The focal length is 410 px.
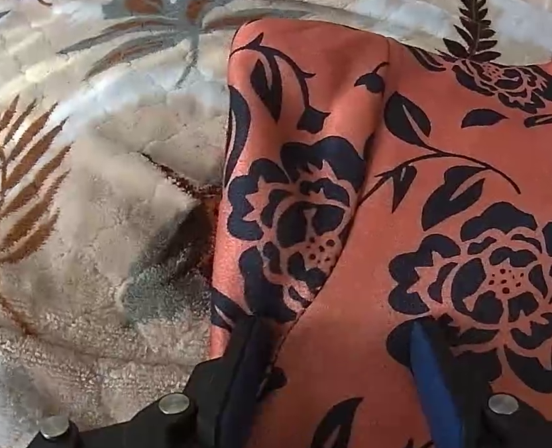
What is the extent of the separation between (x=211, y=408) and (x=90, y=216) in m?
0.12

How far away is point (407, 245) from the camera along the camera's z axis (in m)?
0.12

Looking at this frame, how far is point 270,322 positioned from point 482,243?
7.2cm

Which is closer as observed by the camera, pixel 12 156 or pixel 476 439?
pixel 476 439

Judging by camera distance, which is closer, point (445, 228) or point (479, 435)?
point (479, 435)

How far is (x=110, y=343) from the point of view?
14.0 centimetres

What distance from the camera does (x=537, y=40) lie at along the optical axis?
27.8 centimetres

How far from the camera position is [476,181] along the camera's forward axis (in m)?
0.13

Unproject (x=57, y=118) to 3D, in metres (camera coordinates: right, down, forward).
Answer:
(-0.131, -0.061, 0.210)

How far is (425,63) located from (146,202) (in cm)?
14.4

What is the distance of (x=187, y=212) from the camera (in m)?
0.17

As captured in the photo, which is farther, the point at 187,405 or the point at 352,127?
the point at 352,127

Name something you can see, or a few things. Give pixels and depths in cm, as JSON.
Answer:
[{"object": "blanket", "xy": [1, 200], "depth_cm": 17.9}, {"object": "orange cloth", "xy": [499, 266], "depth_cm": 11.5}]

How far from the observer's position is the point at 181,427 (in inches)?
2.86

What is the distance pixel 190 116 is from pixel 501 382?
0.613 ft

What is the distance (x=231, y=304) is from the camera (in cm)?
11.3

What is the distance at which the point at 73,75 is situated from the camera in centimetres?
23.1

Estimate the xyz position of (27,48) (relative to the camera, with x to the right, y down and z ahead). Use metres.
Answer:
(-0.202, -0.136, 0.257)
